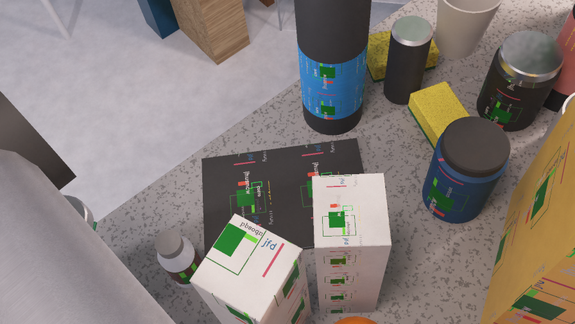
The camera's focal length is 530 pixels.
deeper of the can at [407, 58] and pixel [47, 215] ... The can at [407, 58]
Euclidean distance the can at [407, 58] to the box at [350, 240] ... 33.0cm
spatial distance pixel [289, 81] to the jar at [465, 169] ... 137.3cm
distance between the sponge at [435, 110] and pixel [28, 256] ... 59.3cm
depth reading for the box at [350, 240] ... 44.7cm
front-most of the jar at [465, 169], the sponge at [435, 110] ... The jar
nearest to cam (pixel [482, 234]|pixel [464, 173]) ... Pixel [464, 173]
camera proximity pixel [289, 81] vs pixel [482, 155] ... Pixel [482, 155]
